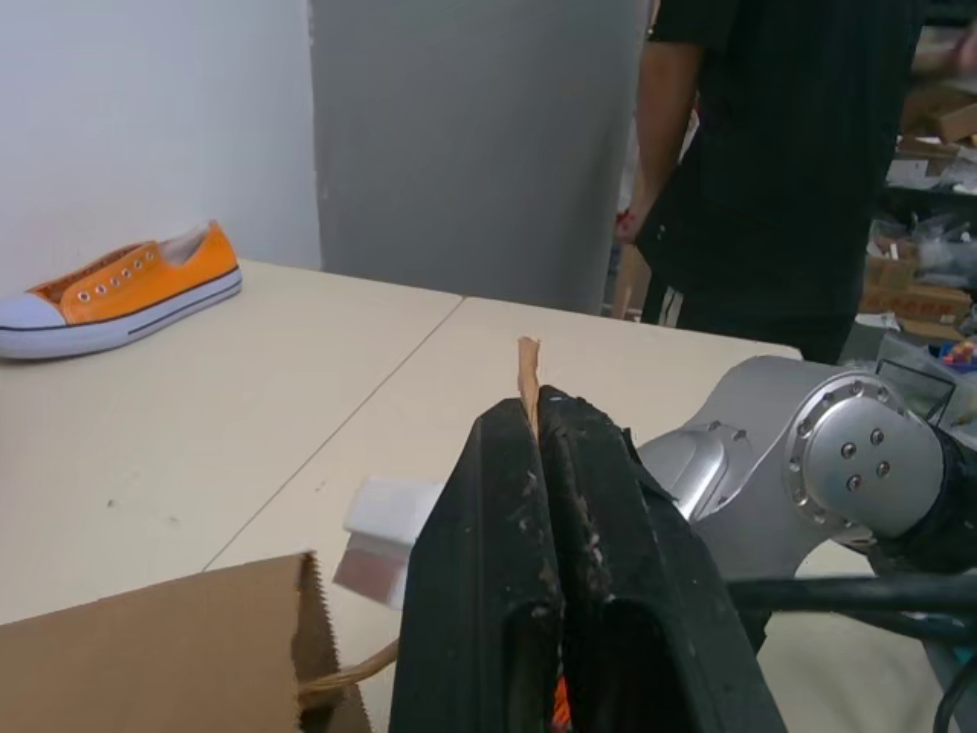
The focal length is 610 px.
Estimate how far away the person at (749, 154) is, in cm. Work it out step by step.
True size ~ 37.3 cm
Edges: (637, 129), (883, 184)
Apparent size = sqrt((883 - 637)**2 + (184 - 129)**2) = 252 px
Depth = focal length * true size / apparent size = 610 * 37.3 / 252 = 90.3 cm
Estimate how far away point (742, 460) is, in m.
0.20
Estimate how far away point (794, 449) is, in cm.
19.5
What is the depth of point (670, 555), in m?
0.06
